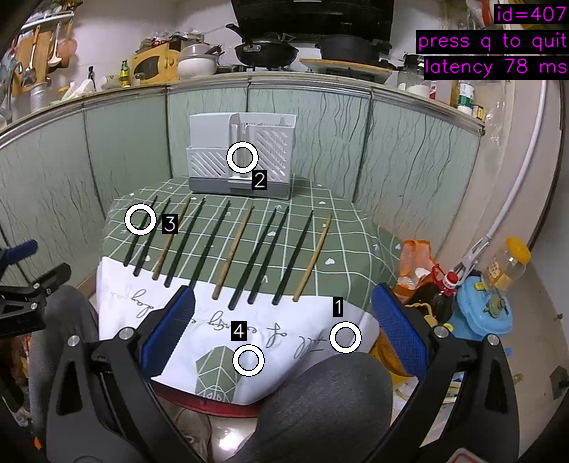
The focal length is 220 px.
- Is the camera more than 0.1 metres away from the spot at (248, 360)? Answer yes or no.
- yes
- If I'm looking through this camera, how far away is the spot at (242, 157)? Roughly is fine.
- 0.45 metres
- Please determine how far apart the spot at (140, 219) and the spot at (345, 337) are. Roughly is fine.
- 0.43 metres
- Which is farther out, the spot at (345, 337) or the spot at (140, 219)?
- the spot at (140, 219)
